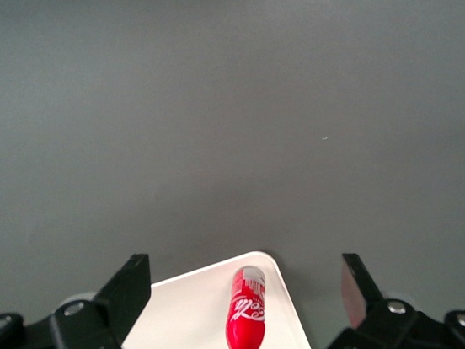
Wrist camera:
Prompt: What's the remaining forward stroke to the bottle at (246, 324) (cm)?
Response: 22.5 centimeters

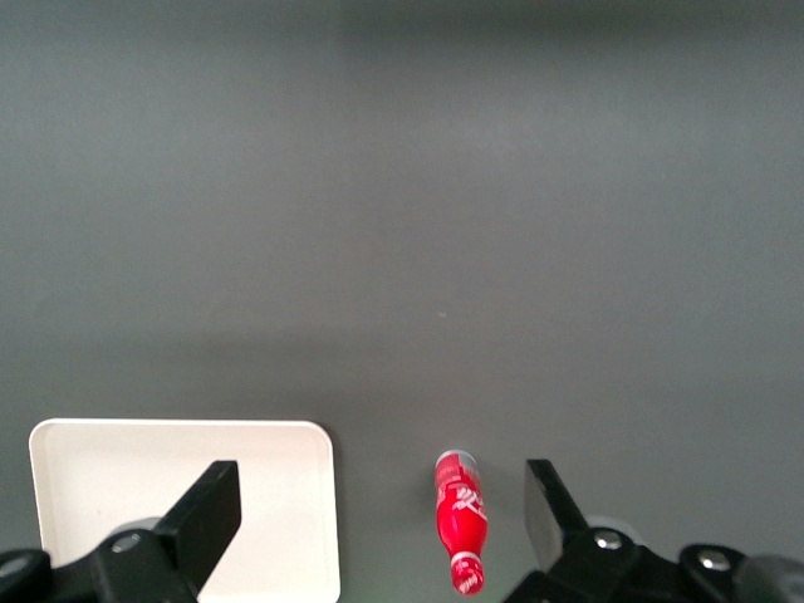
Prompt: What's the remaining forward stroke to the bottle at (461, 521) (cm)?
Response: 29.4 centimeters

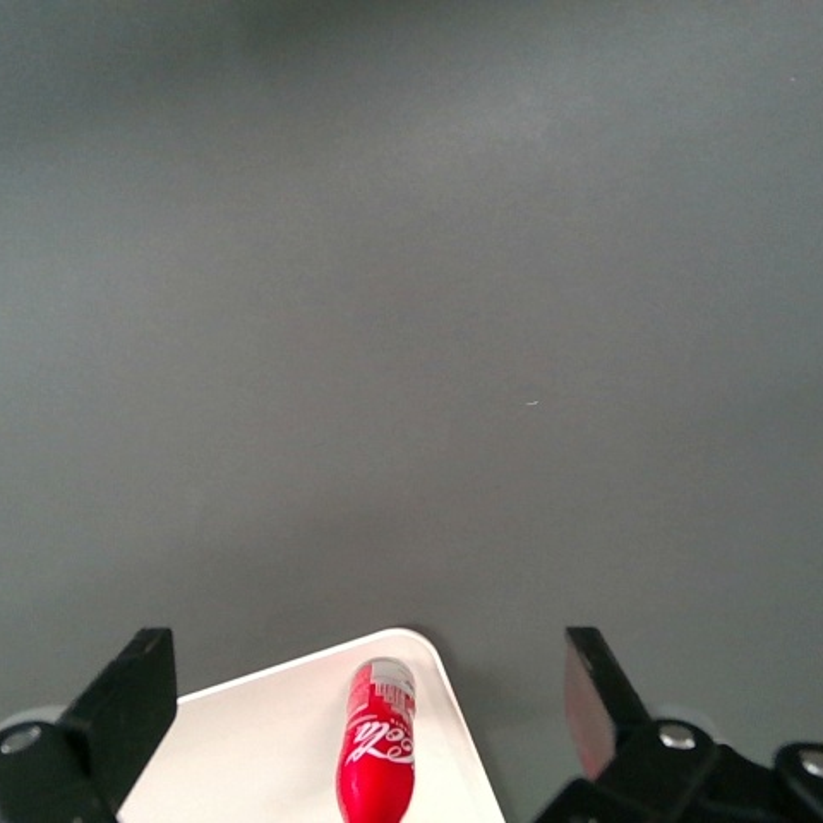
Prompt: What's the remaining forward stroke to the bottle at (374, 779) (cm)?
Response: 23.0 centimeters

